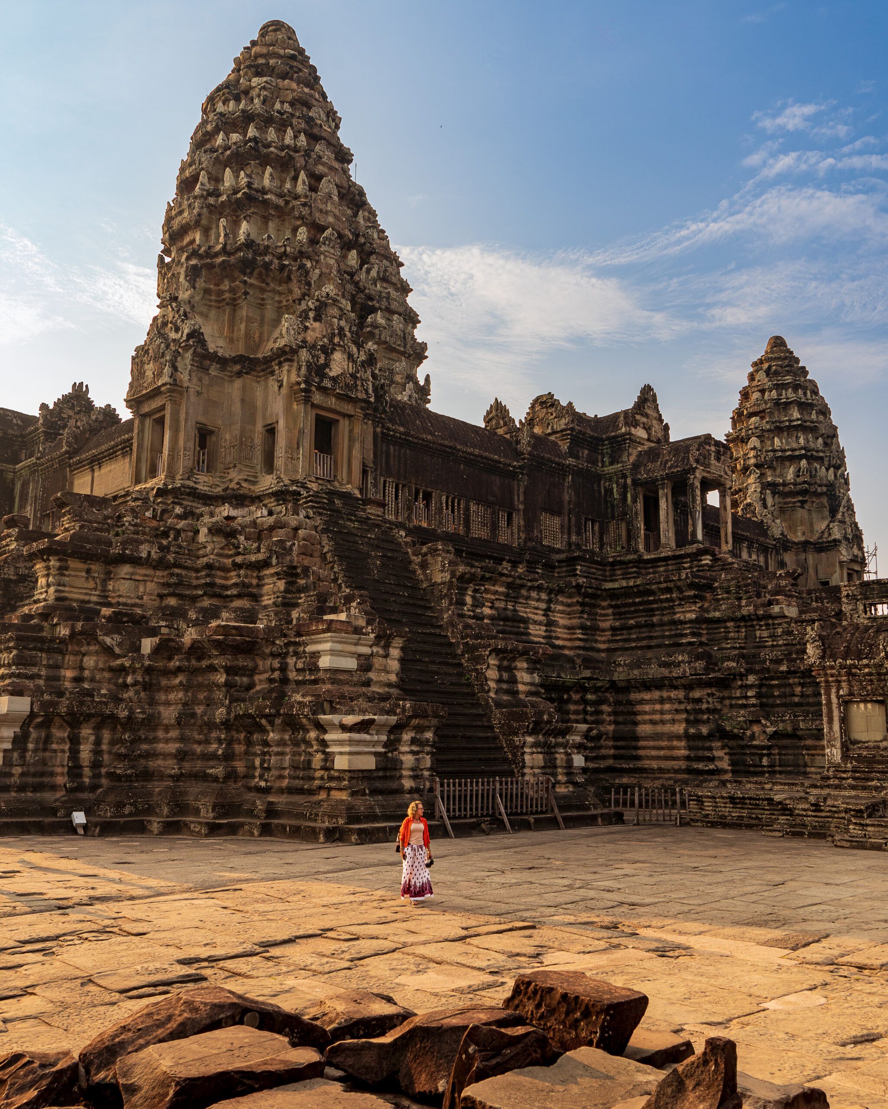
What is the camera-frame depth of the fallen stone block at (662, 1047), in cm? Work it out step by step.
Edges: (632, 1034), (694, 1054)
Real size parallel to the image plane: about 36.0 cm
Size in the image = sqrt((694 - 632)^2 + (1054 - 1034)^2) = 65 px
Focal length: about 970 px
Distance from the camera = focal length * real size / size in the image = 970 * 36.0 / 65 = 537.2 cm
